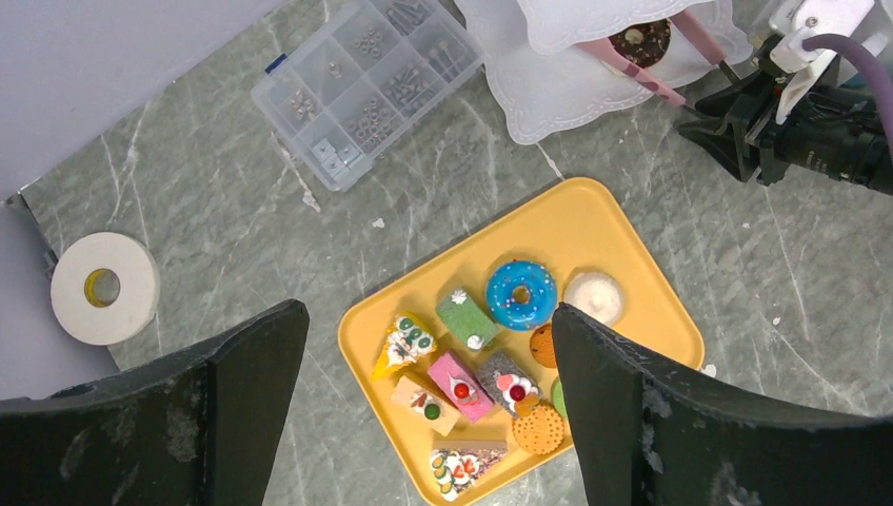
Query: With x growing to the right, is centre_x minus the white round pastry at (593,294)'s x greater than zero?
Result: No
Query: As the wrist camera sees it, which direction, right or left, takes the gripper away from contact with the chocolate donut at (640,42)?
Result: Left
